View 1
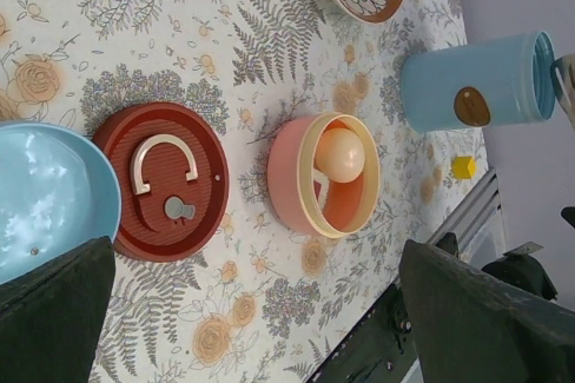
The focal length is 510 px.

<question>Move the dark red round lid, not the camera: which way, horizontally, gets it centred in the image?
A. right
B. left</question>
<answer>A. right</answer>
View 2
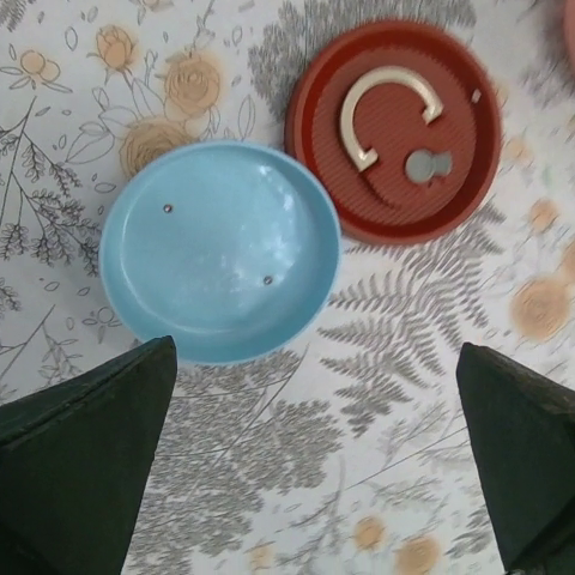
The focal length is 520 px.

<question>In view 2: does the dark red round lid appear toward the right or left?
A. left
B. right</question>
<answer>B. right</answer>
